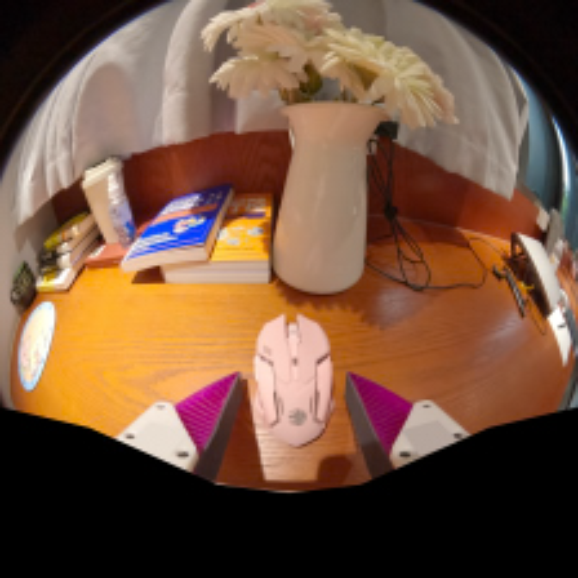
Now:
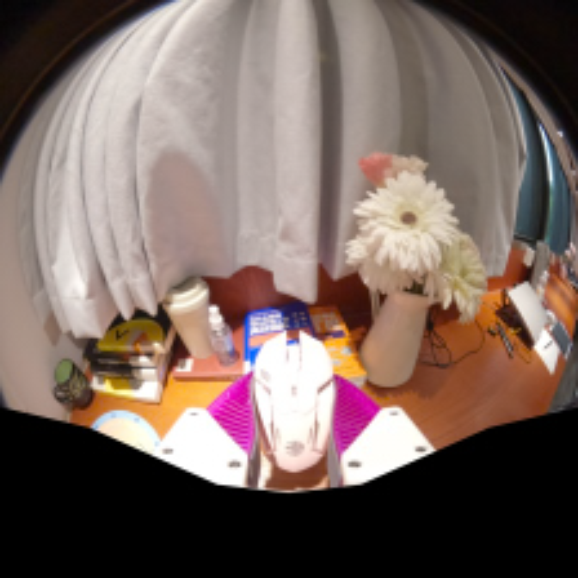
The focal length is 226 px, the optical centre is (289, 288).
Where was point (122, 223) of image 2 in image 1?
[60, 118]
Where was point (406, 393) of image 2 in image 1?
[339, 308]
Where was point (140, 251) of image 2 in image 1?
[67, 135]
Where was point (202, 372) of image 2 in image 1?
[106, 256]
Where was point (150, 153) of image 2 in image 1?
out of view
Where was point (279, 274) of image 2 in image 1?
[163, 125]
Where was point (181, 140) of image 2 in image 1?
out of view
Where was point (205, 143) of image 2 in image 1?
out of view
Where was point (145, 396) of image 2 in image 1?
[60, 282]
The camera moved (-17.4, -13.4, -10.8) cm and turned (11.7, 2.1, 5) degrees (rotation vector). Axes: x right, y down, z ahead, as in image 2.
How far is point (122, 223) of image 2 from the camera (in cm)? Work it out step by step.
Same point in image 1: (60, 118)
Lens distortion: too large to triangulate
Depth by eye ~ 22.3 cm
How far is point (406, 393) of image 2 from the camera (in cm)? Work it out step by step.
Same point in image 1: (339, 308)
Lens distortion: too large to triangulate
Depth by eye ~ 36.5 cm
